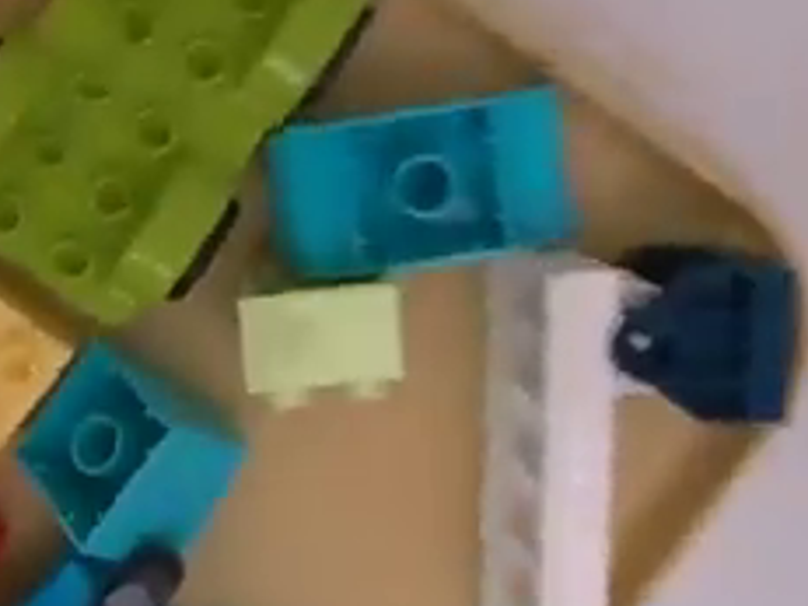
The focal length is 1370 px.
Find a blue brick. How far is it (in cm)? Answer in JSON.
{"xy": [449, 180], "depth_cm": 28.3}
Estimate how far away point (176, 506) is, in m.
0.284
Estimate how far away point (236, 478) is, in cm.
30.6
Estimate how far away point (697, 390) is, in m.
0.274
